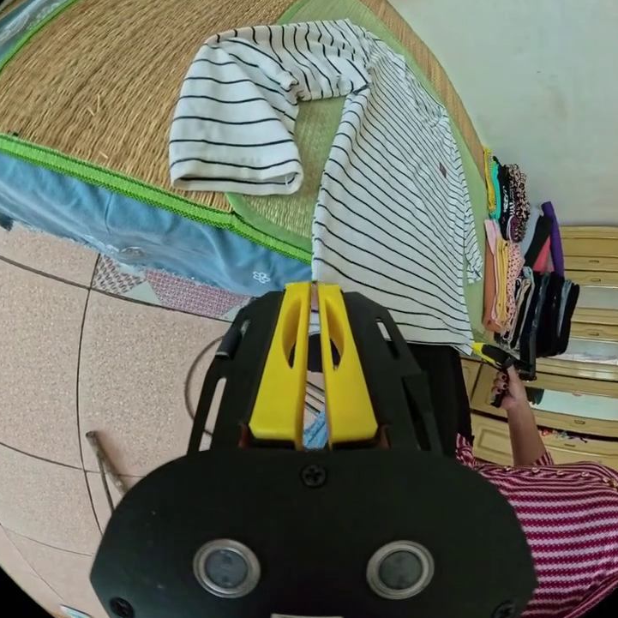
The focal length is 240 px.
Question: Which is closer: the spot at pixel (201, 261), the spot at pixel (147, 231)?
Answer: The spot at pixel (147, 231)

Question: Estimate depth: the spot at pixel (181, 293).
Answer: 60 centimetres

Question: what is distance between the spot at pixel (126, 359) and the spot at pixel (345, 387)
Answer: 70 centimetres

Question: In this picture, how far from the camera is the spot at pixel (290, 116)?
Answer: 21 centimetres

